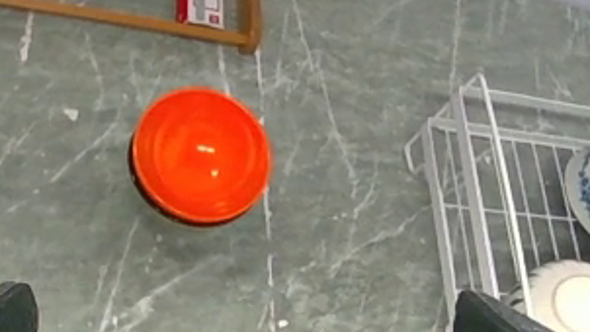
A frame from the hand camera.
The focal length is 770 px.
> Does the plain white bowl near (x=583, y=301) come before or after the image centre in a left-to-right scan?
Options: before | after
after
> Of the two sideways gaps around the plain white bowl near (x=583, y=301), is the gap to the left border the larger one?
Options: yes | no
yes
